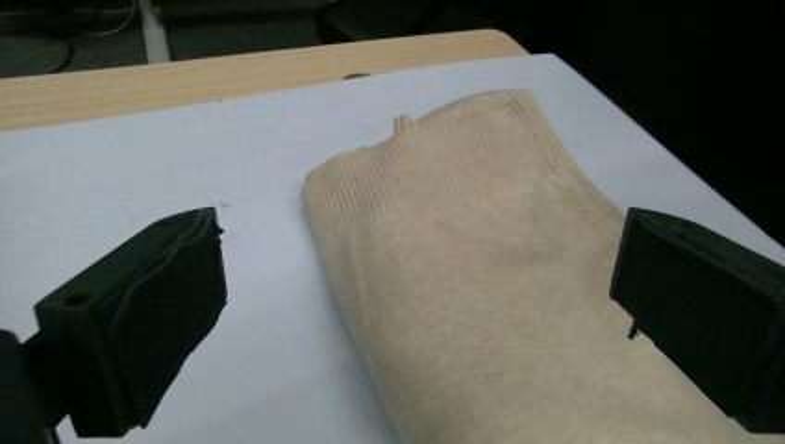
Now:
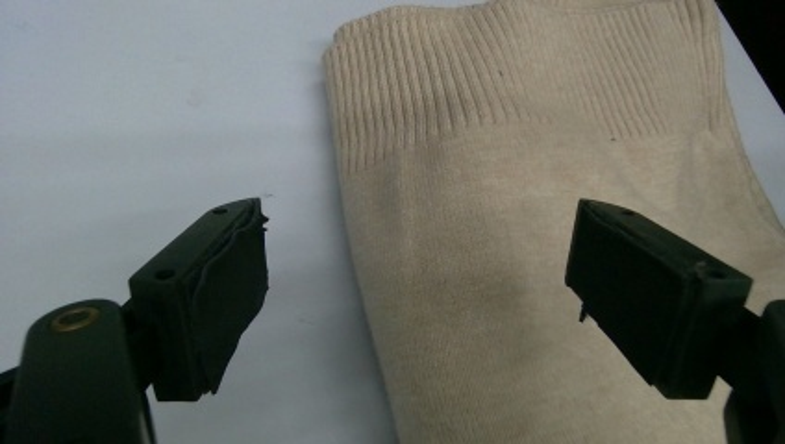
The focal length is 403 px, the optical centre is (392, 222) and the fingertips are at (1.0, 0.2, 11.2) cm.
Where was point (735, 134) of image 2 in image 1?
[576, 171]
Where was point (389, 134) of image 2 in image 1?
[343, 229]
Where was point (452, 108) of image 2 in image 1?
[372, 206]
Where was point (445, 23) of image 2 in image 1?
[364, 159]
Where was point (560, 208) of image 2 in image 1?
[442, 246]
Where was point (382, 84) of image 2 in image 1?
[335, 201]
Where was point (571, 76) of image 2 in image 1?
[445, 169]
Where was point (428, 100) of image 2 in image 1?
[360, 205]
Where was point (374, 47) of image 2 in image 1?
[327, 182]
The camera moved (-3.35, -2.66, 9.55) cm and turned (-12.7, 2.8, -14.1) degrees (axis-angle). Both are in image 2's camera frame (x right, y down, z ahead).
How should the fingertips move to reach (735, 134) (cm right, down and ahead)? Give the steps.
Match in image 1: (576, 171)
Lens distortion: small
Corrected for the turn = (576, 171) rotated by (12.7, -2.8, 14.1) degrees = (578, 125)
Disparity in x = 578 − 735 = -157 px
Pixels from centre = 578 − 392 = 186 px
Depth = (focal length × move right − pixels from centre × move ahead) ÷ disparity = (403 × (-3.35) − 186 × 9.55) ÷ (-157) = (-1350.05 − 1776.3) ÷ (-157) = -3126.35 ÷ (-157) = 19.9 cm
Right of the camera ≈ 17.1 cm
Down from the camera ≈ -4.4 cm
Offset = (right, down, depth) − fingertips = (17.1, -4.4, 19.9) − (1.0, 0.2, 11.2) = (16.1, -4.6, 8.7) cm
Is that point where the fingertips would close? no
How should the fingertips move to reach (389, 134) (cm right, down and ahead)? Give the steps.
Match in image 1: (343, 229)
Lens distortion: small
Corrected for the turn = (343, 229) rotated by (12.7, -2.8, 14.1) degrees = (333, 124)
Disparity in x = 333 − 389 = -56 px
Pixels from centre = 333 − 392 = -59 px
Depth = (focal length × move right − pixels from centre × move ahead) ÷ disparity = (403 × (-3.35) − (-59) × 9.55) ÷ (-56) = (-1350.05 − (-563.45)) ÷ (-56) = -786.6 ÷ (-56) = 14.0 cm
Right of the camera = (x − centre x) × depth ÷ focal length = (389 − 392) × 14.0 ÷ 403 = -0.1 cm
Down from the camera = (y − centre y) × depth ÷ focal length = (134 − 222) × 14.0 ÷ 403 = -3.1 cm
Offset = (right, down, depth) − fingertips = (-0.1, -3.1, 14.0) − (1.0, 0.2, 11.2) = (-1.1, -3.3, 2.8) cm
Is that point where the fingertips would close? no
